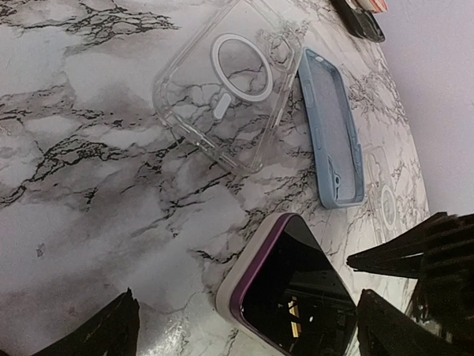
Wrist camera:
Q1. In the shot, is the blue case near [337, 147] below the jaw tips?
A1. No.

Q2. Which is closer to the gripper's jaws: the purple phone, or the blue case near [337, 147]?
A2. Relative to the fingertips, the closer of the purple phone and the blue case is the purple phone.

